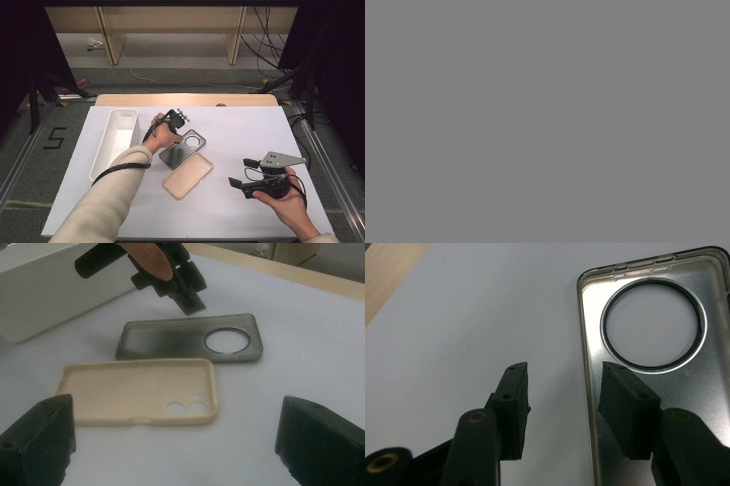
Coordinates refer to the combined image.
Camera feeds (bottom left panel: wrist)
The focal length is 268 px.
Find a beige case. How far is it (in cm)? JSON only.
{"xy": [137, 390], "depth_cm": 27.7}
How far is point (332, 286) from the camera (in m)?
0.410
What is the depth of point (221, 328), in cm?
33.3
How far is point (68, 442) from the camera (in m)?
0.087
